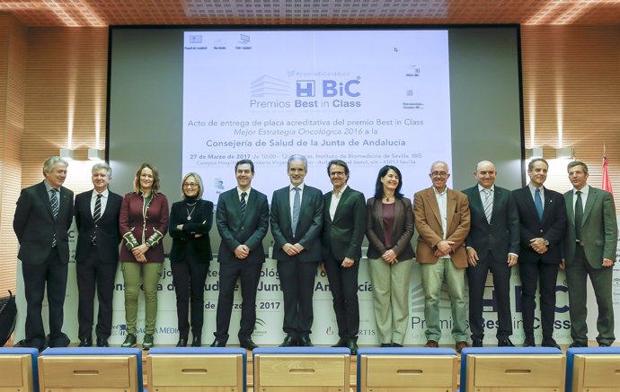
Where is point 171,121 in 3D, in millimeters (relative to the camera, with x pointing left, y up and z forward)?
(1605, 862, 5449)

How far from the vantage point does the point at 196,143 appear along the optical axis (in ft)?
17.7

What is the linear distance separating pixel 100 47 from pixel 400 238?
14.2 feet

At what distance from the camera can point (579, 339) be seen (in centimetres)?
377

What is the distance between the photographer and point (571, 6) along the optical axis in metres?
5.28

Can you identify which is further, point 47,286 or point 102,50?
point 102,50

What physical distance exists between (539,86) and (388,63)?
6.15ft

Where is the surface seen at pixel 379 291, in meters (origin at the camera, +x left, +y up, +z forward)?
(-0.55, -0.75, 3.71)

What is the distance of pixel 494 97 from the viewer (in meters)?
5.52

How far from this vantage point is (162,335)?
3850 millimetres

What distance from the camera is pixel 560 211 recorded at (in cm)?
382

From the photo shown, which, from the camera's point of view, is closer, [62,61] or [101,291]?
[101,291]

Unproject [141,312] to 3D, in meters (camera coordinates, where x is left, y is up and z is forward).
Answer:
(1.39, -0.96, 3.88)

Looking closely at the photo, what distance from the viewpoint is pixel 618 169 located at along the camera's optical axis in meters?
5.73

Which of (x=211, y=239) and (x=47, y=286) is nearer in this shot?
(x=47, y=286)

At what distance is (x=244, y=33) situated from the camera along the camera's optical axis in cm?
550

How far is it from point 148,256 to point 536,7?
16.0 ft

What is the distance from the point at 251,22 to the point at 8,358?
15.3 feet

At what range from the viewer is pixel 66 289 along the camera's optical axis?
152 inches

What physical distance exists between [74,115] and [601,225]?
5.65 meters

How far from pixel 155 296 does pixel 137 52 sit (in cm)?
316
